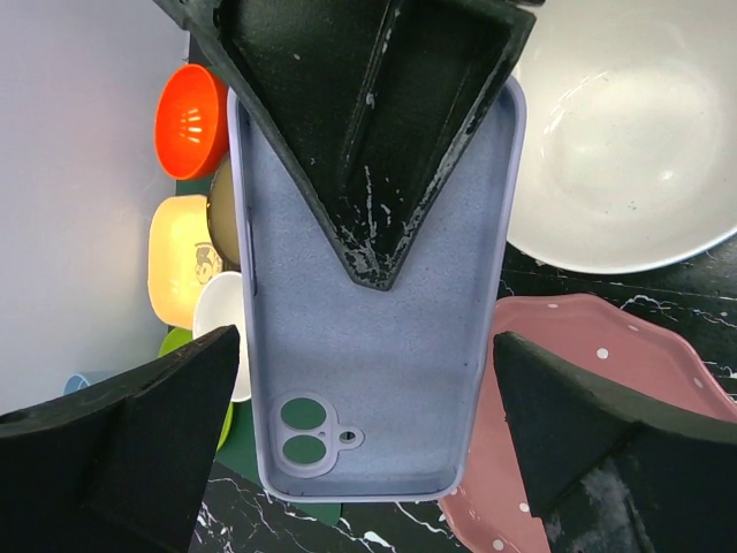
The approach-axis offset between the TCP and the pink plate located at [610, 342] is 63 mm.
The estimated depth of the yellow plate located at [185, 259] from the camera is 529 mm.
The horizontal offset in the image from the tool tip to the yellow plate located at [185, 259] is 218 mm to the left.
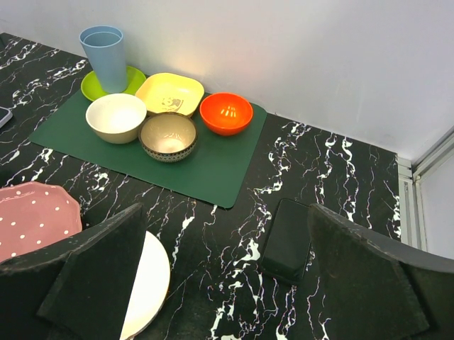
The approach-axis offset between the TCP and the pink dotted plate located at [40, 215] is 163 mm.
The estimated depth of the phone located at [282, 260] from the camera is 460 mm.
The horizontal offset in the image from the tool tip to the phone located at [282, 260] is 90 mm to the right.
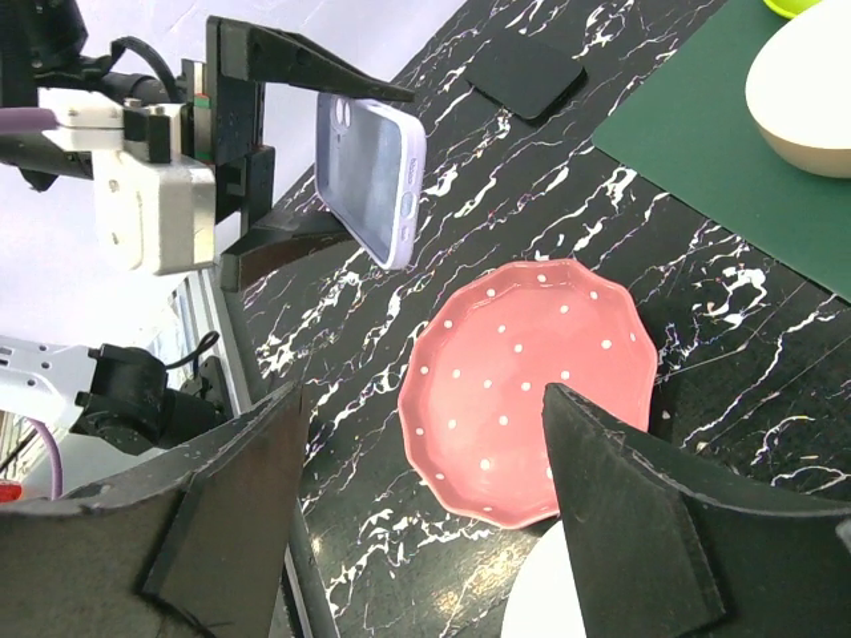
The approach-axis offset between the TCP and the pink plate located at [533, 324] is 171 mm.
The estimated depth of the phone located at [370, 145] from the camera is 279 mm.
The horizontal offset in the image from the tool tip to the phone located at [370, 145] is 30 mm to the left.
